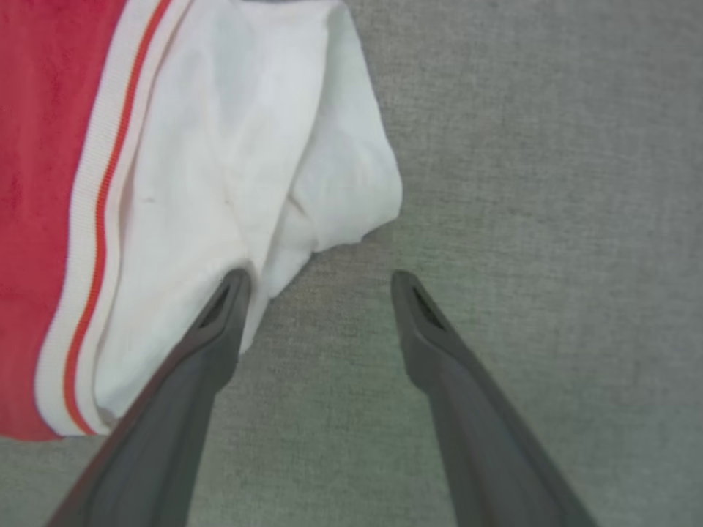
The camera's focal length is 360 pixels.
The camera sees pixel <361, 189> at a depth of 10.3 cm.
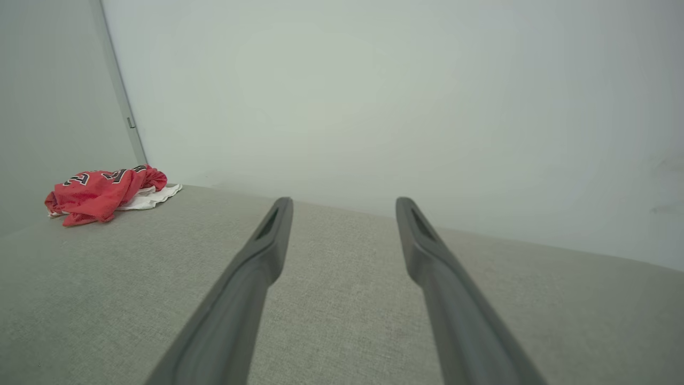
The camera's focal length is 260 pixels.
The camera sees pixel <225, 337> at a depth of 6.0 cm.
